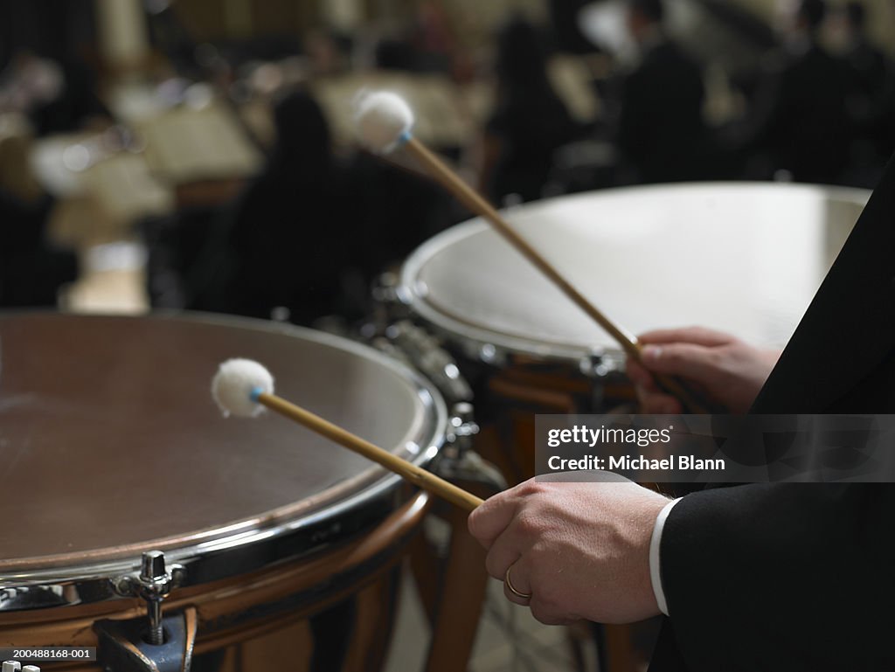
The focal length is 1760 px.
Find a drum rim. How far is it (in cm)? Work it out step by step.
Location: (532, 346)
Edge pixels: (421, 318), (869, 192)
Apparent size = sqrt((869 - 421)**2 + (318 - 192)**2) = 465 px
Physical size ~ 60.0 cm
Distance = focal length * physical size / apparent size = 1760 * 60.0 / 465 = 227.1 cm
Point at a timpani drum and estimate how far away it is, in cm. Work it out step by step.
Location: (625, 280)
Edge pixels: (439, 334), (857, 216)
Apparent size = sqrt((857 - 439)**2 + (334 - 216)**2) = 434 px
Physical size ~ 61.0 cm
Distance = focal length * physical size / apparent size = 1760 * 61.0 / 434 = 247.4 cm
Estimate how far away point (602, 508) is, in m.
1.64
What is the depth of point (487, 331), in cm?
225.4
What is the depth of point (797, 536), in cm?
155.3
